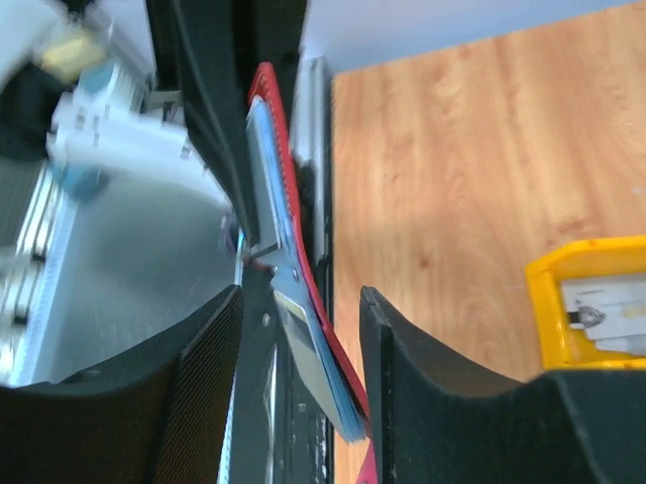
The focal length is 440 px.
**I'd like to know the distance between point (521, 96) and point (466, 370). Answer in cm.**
59.8 centimetres

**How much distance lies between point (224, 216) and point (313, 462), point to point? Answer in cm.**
36.0 centimetres

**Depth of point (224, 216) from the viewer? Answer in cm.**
65.4 centimetres

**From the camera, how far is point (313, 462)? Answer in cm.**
47.4 centimetres

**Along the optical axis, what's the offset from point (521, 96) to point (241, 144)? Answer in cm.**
-39.1 centimetres

